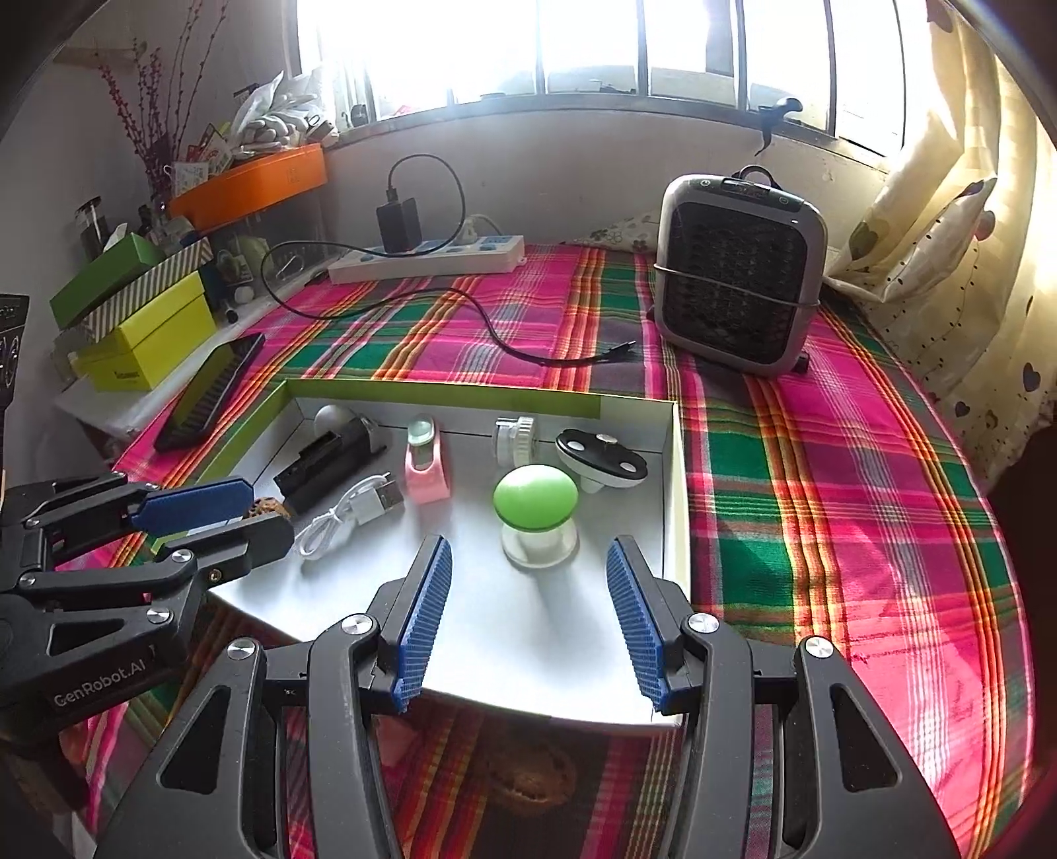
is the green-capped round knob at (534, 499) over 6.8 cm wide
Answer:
no
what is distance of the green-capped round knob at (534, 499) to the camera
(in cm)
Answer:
Maybe 15.5 cm.
